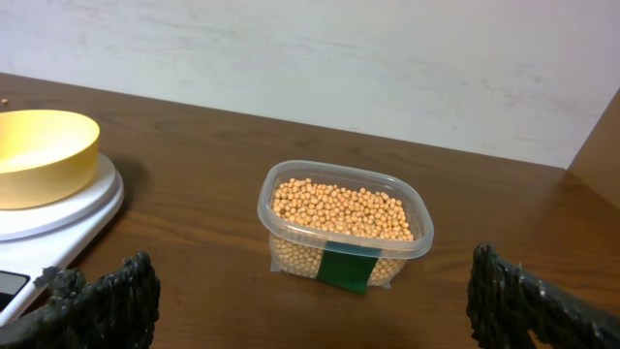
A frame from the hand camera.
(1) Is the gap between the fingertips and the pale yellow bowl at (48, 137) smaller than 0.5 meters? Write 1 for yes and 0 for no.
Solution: 1
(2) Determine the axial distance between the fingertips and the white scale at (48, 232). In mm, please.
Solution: About 151 millimeters along the axis.
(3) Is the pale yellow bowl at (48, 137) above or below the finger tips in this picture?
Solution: In the picture, the pale yellow bowl at (48, 137) is above the finger tips.
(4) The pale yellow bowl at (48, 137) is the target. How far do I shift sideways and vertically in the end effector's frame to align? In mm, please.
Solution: It's 264 millimeters to the left and 27 millimeters down in the gripper's frame.
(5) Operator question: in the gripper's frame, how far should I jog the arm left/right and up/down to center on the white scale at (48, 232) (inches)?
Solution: The in-plane displacement from the gripper axis to the white scale at (48, 232) amounts to 8.8 inches to the left and 3.5 inches down.
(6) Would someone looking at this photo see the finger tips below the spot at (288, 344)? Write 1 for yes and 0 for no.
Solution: 0.
